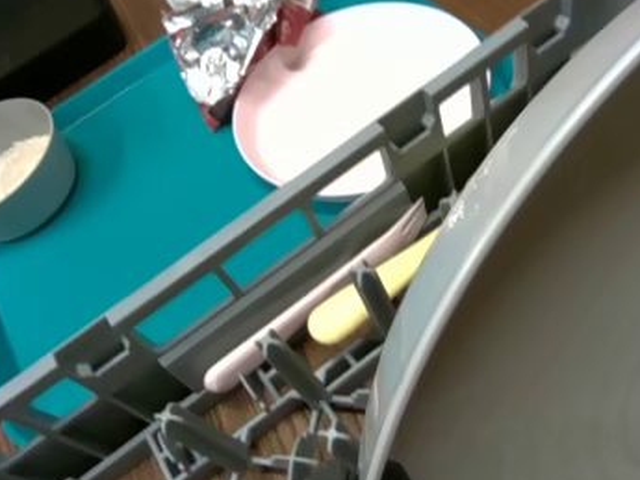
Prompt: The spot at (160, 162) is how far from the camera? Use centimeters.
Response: ~48.6 centimeters.

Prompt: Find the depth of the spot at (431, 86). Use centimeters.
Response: ~29.9 centimeters.

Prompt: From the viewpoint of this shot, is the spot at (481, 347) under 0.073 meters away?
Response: No.

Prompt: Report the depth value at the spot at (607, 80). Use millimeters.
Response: ~66 millimeters.

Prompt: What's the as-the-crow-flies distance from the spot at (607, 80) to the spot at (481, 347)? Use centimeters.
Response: ~5.6 centimeters.

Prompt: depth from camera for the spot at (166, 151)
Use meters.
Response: ~0.492 meters.

